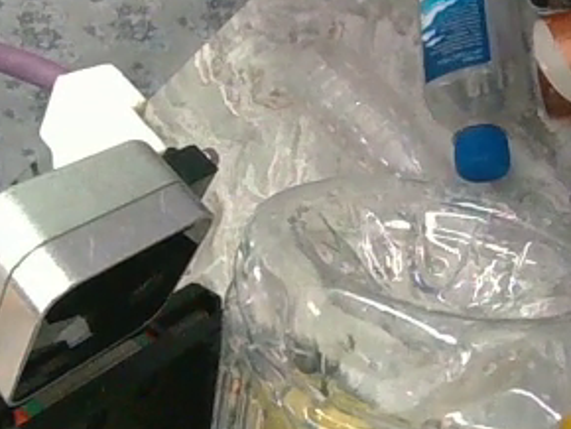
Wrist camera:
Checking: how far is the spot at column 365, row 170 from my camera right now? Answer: 52.5 centimeters
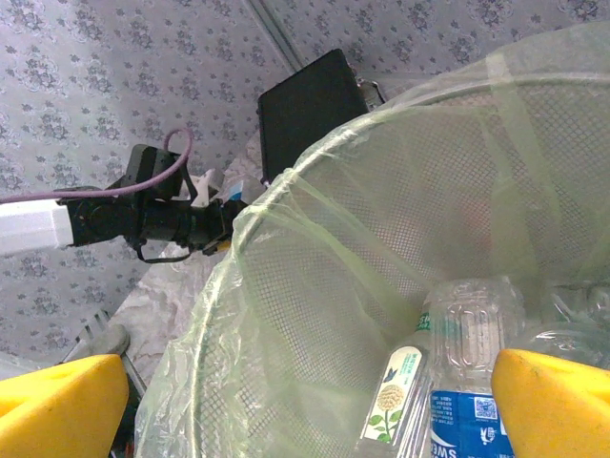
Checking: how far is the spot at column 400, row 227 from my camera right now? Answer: 28.6 centimeters
